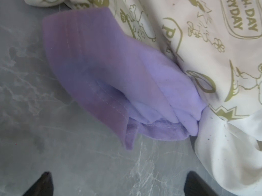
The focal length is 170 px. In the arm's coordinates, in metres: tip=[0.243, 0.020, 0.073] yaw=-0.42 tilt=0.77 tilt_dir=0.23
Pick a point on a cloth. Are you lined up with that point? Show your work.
Cloth: pixel (107, 72)
Spot straight below the gripper: (74, 147)
Error right in the image ≈ 0.003 m
Error up in the image ≈ 0.058 m
Image right, in the arm's axes = (cos(yaw), sin(yaw)) = (cos(-0.42), sin(-0.42)) = (0.913, -0.408)
Image up, in the arm's axes = (-sin(yaw), cos(yaw)) = (0.408, 0.913)
Move = error right × image right + error up × image up = 0.003 × (0.913, -0.408) + 0.058 × (0.408, 0.913) = (0.026, 0.052) m
New position = tip + move = (0.243, 0.020) + (0.026, 0.052) = (0.269, 0.072) m
Distance to move = √(0.026² + 0.052²) = 0.058 m
Lined up (within 0.02 m)? 0.058 ≥ 0.02, so no
